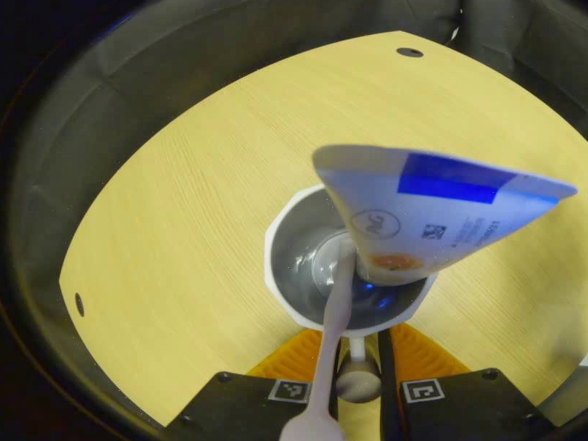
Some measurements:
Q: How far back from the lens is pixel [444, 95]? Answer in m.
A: 0.246
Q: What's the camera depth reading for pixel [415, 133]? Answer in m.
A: 0.237
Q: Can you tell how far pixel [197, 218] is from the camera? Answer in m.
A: 0.268
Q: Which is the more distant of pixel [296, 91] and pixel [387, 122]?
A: pixel [296, 91]
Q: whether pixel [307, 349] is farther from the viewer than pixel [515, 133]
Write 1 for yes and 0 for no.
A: 0
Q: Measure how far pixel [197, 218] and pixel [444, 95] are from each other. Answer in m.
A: 0.394
